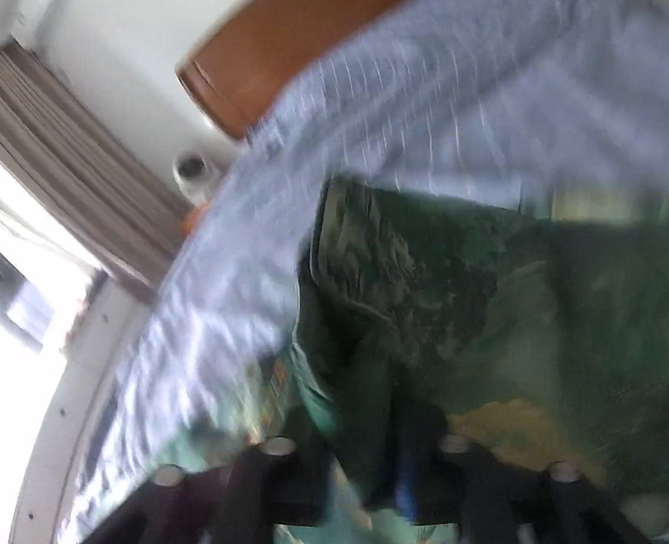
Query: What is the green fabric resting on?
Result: The green fabric is lying on a bed with a light blue striped sheet.
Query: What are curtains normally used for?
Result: Curtains are normally used to block light and give privacy at a window.
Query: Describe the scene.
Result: A tilted, slightly blurry view shows a bed with a pale blue striped cover and a dark green patterned cloth held up near the gripper. A brown headboard stands against a white wall, and a grey-brown curtain hangs by a bright window on the left. The dark gripper fingers are visible along the bottom edge.
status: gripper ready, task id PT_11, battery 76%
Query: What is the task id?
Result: The task id is PT_11.
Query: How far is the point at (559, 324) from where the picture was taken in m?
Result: 0.179 m
